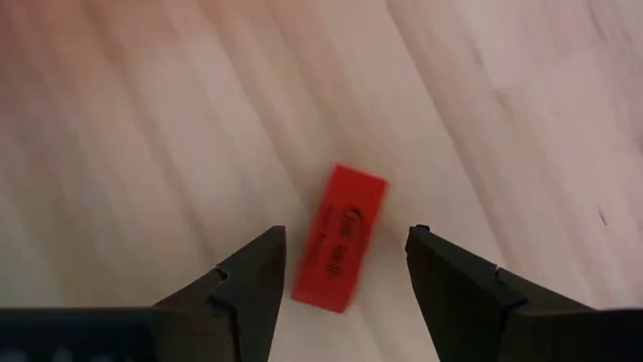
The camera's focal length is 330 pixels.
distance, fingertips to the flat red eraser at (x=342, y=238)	0.4 cm
